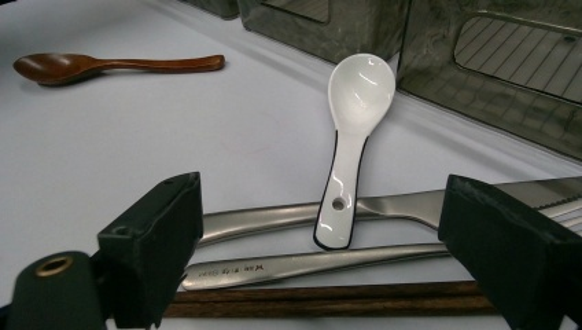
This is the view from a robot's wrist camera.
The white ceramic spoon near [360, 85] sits 193 mm from the camera.
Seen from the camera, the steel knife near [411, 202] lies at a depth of 145 mm.
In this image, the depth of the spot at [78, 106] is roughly 237 mm.
